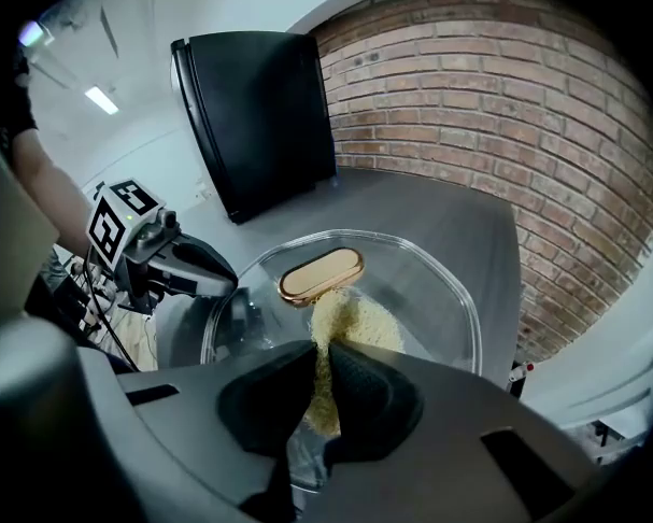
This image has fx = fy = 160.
(1) Estimate how far from the lens the spot at (369, 112) is.
Solution: 477 mm
(2) Estimate how far from the lens the spot at (423, 334) is.
Solution: 138 mm
(3) Estimate how far from the lens the spot at (328, 352) is.
Solution: 100 mm
(4) Estimate how far from the lens the spot at (415, 183) is.
Solution: 447 mm
(5) Estimate how far from the lens the spot at (396, 310) is.
Solution: 162 mm
(6) Estimate how far from the lens the spot at (444, 195) is.
Solution: 362 mm
